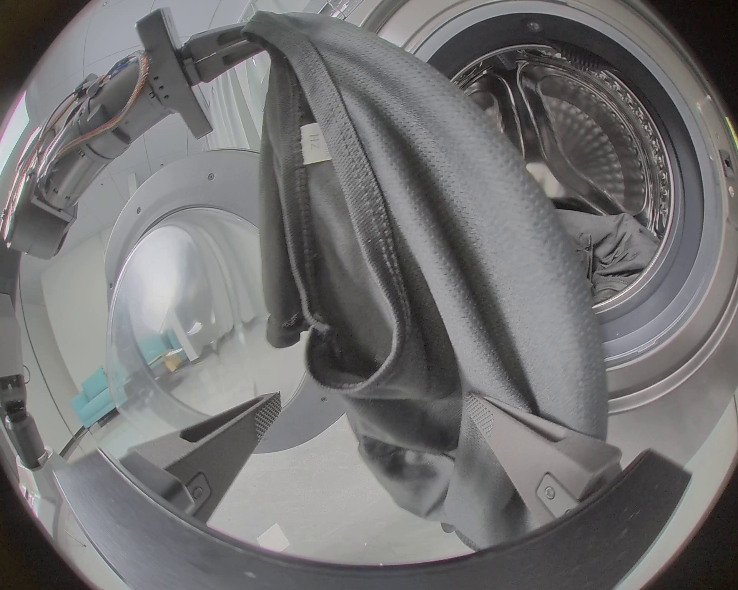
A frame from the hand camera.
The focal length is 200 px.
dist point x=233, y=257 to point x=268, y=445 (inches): 10.7
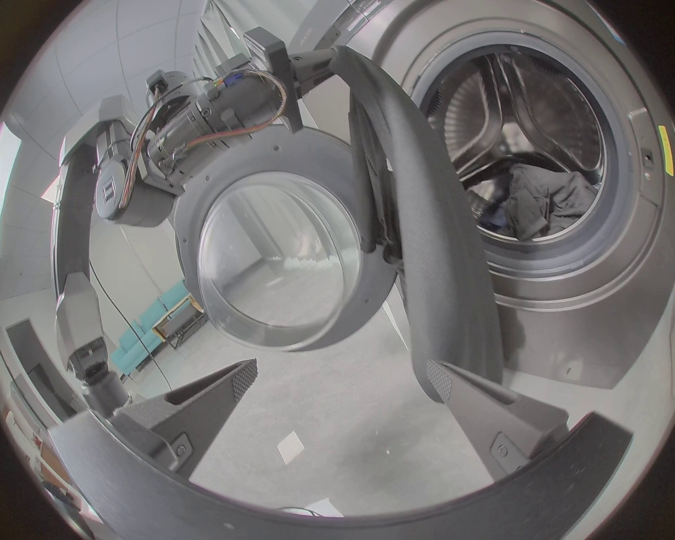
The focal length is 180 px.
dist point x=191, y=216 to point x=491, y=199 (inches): 28.0
